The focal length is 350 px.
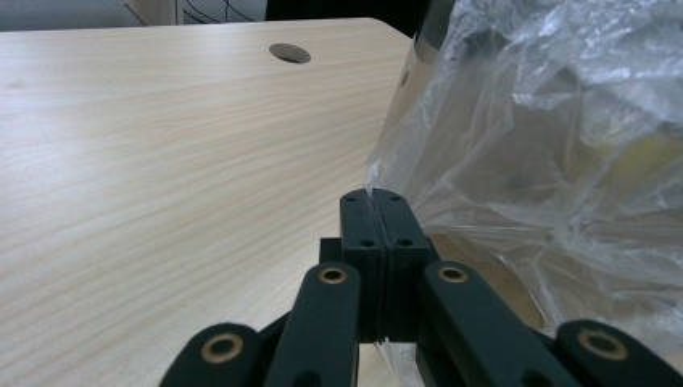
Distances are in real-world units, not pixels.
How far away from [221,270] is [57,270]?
0.077m

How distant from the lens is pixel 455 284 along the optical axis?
0.225 ft

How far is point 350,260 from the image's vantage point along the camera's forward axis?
0.262ft

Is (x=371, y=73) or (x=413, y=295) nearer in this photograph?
(x=413, y=295)

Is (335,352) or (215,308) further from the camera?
(215,308)

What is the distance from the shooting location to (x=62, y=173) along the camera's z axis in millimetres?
208

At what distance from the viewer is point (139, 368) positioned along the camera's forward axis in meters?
0.151

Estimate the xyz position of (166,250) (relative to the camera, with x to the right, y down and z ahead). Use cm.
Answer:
(-9.7, 3.1, 19.3)

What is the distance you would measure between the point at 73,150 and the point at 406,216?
0.232 m

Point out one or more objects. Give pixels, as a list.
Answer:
- film (546, 162)

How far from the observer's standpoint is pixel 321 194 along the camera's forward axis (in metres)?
0.257

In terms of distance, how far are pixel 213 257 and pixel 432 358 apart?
15.5cm

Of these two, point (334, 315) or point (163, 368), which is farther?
point (163, 368)

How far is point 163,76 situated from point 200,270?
204 mm

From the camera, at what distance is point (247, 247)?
209 millimetres

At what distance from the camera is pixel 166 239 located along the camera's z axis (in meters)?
0.197

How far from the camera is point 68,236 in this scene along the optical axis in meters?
0.183

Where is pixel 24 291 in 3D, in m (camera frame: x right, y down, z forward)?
(-0.146, 0.045, 0.160)
